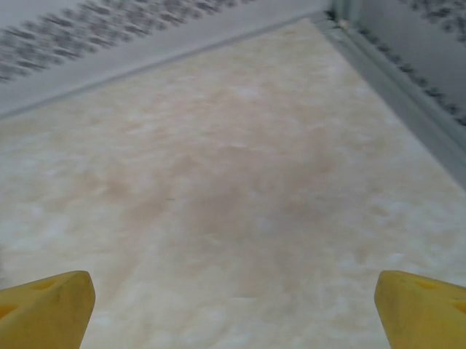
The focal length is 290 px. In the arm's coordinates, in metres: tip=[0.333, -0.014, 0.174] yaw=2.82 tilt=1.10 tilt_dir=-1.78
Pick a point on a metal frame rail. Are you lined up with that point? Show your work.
Metal frame rail: at (408, 94)
Spot straight below the gripper: (275, 344)
Gap right in the image ≈ 0.196 m
Gap up in the image ≈ 0.279 m
Image right, in the arm's axes = (cos(yaw), sin(yaw)) = (cos(2.82), sin(2.82)) = (-0.949, 0.316)
Image up, in the arm's axes = (-sin(yaw), cos(yaw)) = (-0.316, -0.949)
Move = gap right * image right + gap up * image up = 0.196 * (-0.949, 0.316) + 0.279 * (-0.316, -0.949) = (-0.274, -0.203) m
Target = tip + move = (0.333, -0.014) + (-0.274, -0.203) = (0.059, -0.217) m
Length of the move = sqrt((-0.274)^2 + (-0.203)^2) = 0.341 m
Lined up (within 0.02 m)? 0.341 >= 0.02, so no
